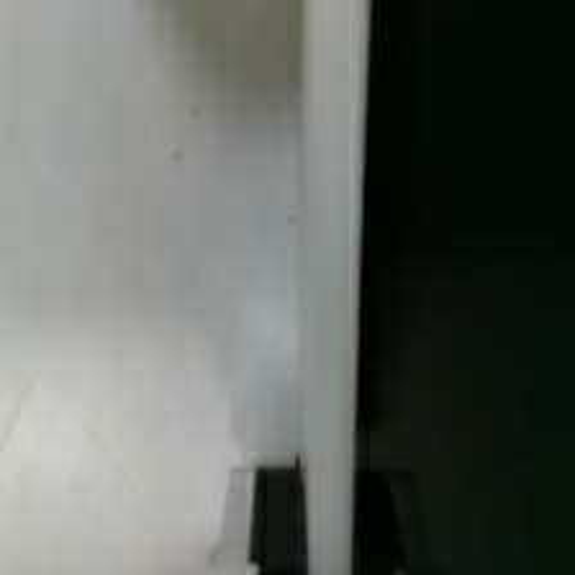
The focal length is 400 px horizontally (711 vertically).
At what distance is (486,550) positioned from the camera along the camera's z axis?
0.339 ft
